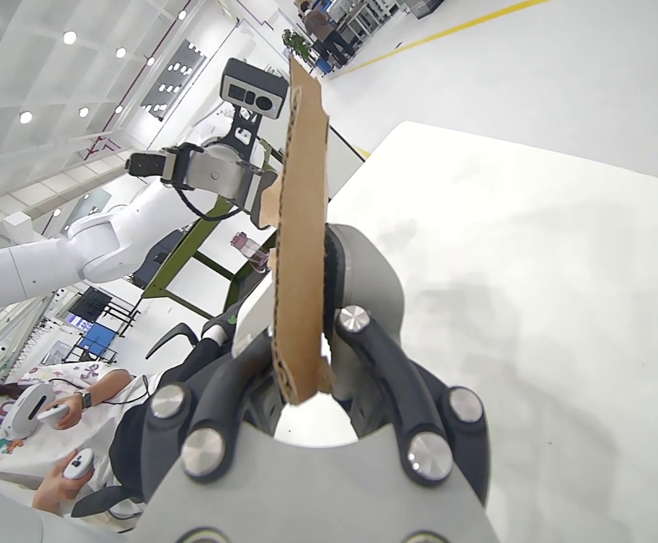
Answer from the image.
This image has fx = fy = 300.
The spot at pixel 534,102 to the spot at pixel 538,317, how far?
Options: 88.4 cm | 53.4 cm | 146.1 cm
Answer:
146.1 cm
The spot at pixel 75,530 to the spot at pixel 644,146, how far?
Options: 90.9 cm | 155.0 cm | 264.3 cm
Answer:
155.0 cm
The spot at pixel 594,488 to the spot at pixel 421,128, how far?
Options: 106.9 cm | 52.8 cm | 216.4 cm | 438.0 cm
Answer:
52.8 cm
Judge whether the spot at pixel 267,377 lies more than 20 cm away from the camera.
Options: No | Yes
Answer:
No
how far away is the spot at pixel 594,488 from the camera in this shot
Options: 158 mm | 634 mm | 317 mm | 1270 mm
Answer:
158 mm
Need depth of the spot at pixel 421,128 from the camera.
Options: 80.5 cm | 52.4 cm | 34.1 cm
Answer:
52.4 cm
